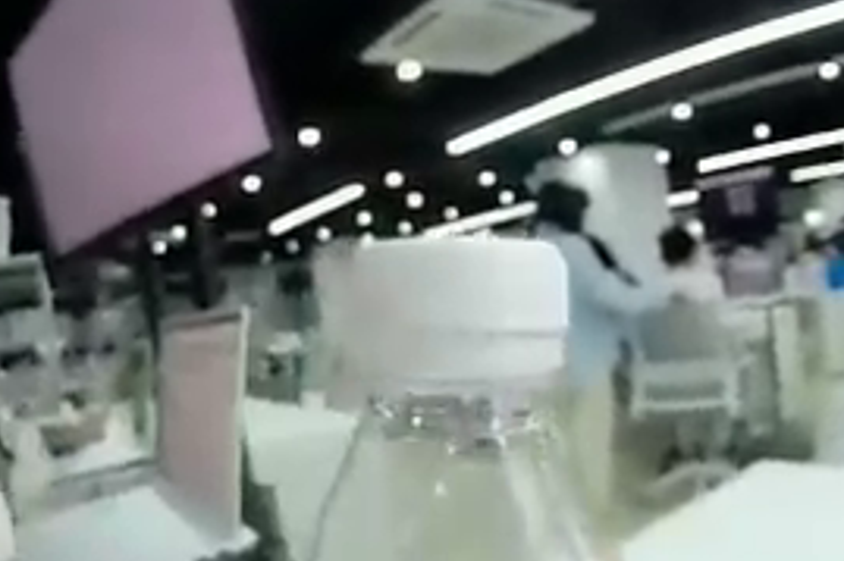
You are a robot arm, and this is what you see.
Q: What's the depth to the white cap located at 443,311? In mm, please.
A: 81 mm
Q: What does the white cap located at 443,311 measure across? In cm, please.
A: 1.8 cm
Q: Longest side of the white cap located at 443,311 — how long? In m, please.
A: 0.029 m
